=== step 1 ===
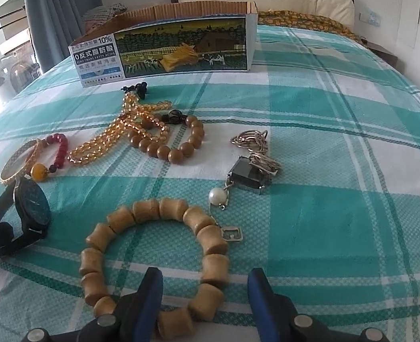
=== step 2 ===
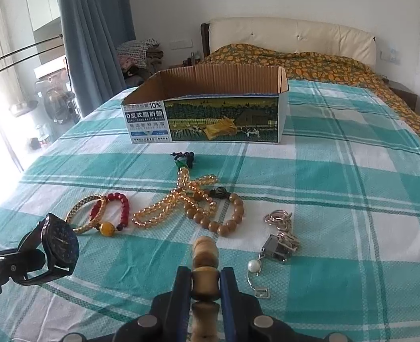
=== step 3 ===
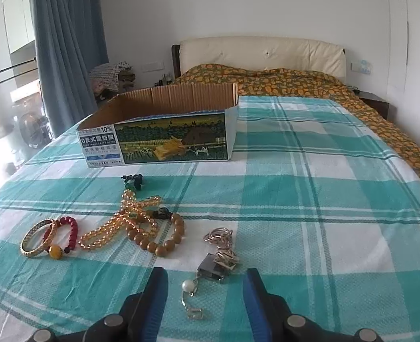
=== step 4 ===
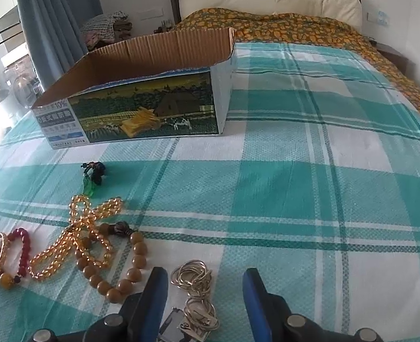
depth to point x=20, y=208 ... 24.9 centimeters.
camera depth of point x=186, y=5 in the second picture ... 212.9 centimeters.
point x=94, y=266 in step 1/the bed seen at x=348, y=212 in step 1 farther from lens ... The bed seen at x=348, y=212 in step 1.
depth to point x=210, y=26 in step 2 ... 215.3 centimeters.
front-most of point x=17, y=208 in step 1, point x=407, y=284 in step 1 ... Point x=407, y=284 in step 1.
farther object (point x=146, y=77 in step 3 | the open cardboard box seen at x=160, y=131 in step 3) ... Point x=146, y=77 in step 3.
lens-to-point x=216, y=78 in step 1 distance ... 31.7 centimeters.
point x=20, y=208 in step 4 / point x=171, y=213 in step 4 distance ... 21.6 centimeters.
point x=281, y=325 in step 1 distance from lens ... 6.4 centimeters.
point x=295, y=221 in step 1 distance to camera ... 14.6 centimeters.
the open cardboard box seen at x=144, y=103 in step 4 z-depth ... 26.8 centimeters.
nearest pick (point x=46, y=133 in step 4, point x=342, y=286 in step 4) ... Point x=342, y=286 in step 4.
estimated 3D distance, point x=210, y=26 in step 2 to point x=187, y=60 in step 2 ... 48.4 centimeters.
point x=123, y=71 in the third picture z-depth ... 231.8 centimeters.
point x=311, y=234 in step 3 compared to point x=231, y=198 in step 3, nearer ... Point x=311, y=234 in step 3.
